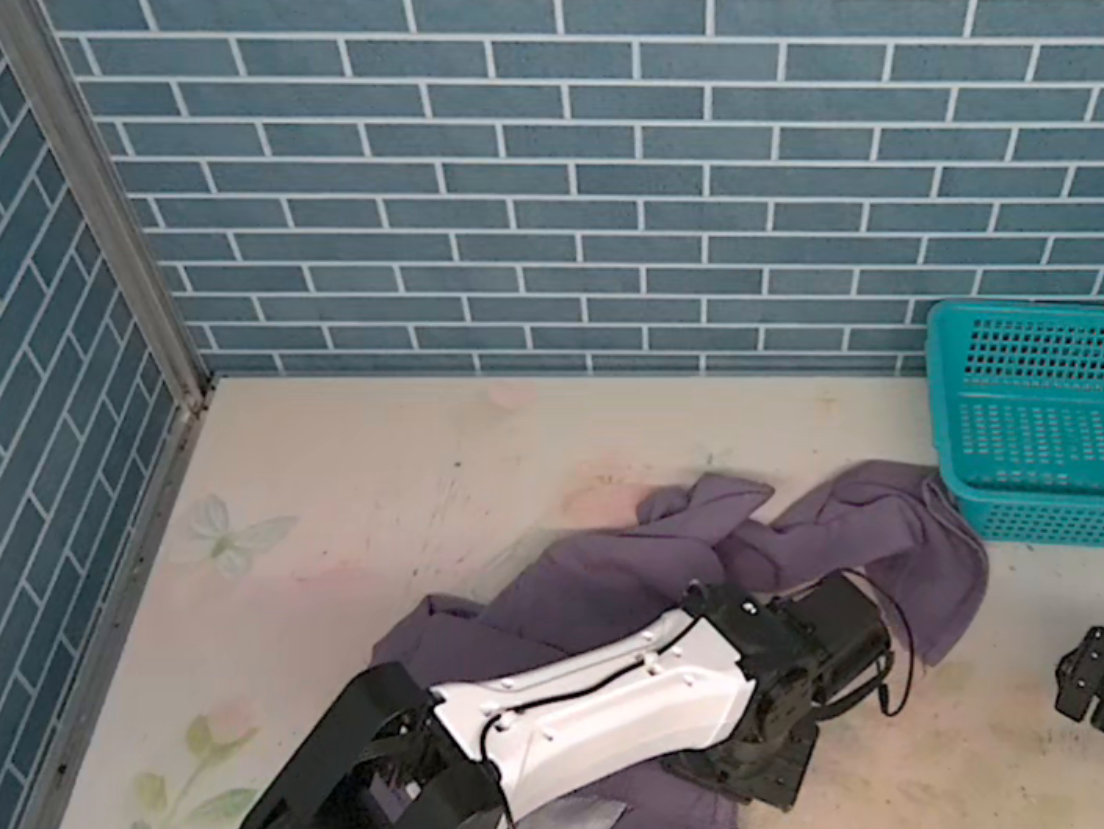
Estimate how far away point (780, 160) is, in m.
1.06
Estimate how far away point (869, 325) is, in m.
1.22
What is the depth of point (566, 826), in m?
0.90
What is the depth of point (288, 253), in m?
1.14
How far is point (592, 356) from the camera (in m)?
1.27
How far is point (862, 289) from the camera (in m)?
1.19
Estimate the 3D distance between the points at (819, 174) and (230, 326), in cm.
63.4
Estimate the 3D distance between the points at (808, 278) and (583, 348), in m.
0.26
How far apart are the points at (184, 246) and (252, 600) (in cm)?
35.9
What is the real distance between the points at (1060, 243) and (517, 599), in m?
0.63
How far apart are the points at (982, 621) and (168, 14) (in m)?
0.87
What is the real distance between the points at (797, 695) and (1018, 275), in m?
0.66
